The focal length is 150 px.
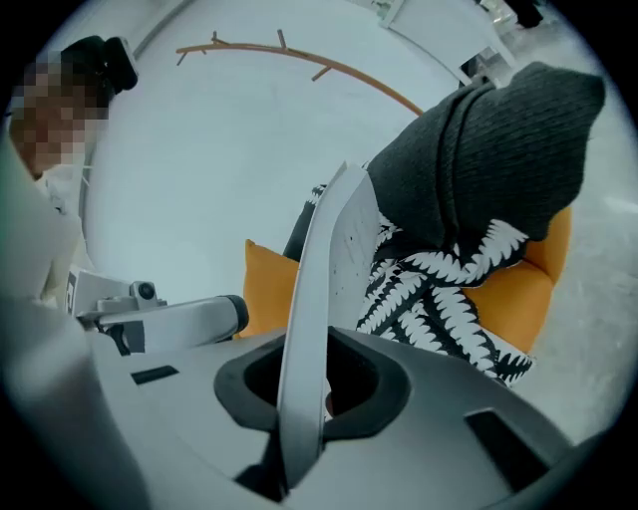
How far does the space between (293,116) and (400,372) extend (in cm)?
70.8

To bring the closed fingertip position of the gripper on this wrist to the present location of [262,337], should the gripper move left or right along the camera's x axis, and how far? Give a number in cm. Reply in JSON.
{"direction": "left", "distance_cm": 2.8}

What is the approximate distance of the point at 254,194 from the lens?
0.569 m

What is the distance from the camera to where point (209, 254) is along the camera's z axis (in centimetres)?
67.4

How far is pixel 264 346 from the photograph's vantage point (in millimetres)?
75

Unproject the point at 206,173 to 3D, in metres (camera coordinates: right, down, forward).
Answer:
(-0.477, -0.341, 0.516)

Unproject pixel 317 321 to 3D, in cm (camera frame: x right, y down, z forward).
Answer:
(-0.1, 4.4, 9.2)

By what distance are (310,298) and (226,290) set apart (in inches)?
33.38

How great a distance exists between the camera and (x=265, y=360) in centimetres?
6.6

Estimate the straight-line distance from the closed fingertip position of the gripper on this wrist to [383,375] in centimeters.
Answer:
6.6

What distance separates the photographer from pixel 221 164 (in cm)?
50.7

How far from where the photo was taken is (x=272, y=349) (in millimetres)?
73

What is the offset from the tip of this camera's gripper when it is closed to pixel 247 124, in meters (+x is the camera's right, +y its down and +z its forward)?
(-0.269, -0.559, 0.343)

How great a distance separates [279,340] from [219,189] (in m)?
0.693

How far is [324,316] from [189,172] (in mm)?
816

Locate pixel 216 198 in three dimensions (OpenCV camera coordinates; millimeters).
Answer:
(-442, -238, 565)

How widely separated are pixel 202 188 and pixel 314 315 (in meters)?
0.751

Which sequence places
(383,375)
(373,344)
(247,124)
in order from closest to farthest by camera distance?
(383,375) → (373,344) → (247,124)

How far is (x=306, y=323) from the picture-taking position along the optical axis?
9.0 cm

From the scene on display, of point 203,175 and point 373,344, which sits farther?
point 203,175

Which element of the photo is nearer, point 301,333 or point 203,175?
point 301,333

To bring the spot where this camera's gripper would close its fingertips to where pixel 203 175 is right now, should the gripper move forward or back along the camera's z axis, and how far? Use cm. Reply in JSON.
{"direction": "forward", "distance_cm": 41.1}

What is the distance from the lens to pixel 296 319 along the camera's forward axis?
0.300 feet

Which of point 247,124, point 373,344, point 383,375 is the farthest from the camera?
point 247,124

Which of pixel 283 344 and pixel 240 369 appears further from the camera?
pixel 283 344

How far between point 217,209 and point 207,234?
5.62 inches

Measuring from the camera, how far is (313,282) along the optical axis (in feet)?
0.343
